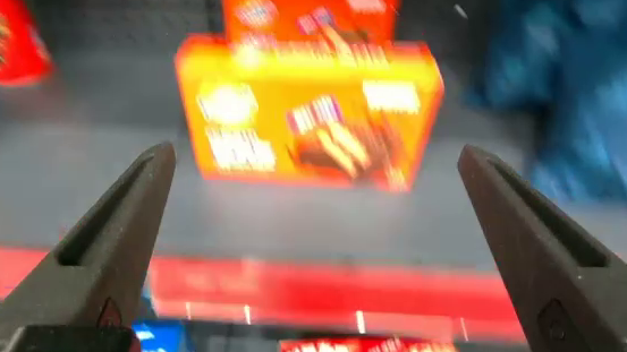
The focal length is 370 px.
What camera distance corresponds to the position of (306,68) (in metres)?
0.26

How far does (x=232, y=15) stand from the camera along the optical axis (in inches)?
16.11

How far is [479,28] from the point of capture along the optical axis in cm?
47.9

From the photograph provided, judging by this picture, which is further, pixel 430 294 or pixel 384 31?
pixel 384 31

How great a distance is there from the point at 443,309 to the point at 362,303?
0.06 m

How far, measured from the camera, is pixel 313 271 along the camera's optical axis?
0.860 ft

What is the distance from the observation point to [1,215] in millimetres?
275

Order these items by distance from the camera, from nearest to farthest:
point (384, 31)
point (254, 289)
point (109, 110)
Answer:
point (254, 289) → point (109, 110) → point (384, 31)

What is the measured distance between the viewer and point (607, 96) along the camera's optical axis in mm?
290

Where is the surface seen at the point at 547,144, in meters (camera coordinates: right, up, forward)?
(0.204, 0.028, 0.332)

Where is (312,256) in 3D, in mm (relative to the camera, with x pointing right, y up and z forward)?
(-1, -57, 265)

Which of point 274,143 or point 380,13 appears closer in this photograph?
point 274,143

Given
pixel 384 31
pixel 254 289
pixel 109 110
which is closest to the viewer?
pixel 254 289

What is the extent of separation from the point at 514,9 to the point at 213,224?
0.36 m

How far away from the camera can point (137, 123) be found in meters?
0.36

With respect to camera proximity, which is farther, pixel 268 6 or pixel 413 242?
pixel 268 6

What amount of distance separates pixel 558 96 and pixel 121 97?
0.43 metres

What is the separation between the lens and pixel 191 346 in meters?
0.56

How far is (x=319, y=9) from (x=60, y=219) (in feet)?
1.08

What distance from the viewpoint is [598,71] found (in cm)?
29.9

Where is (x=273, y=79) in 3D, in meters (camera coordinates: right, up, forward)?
(-0.029, 0.070, 0.265)

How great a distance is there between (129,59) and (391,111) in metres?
0.35

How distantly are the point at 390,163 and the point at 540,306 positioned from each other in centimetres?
22.8
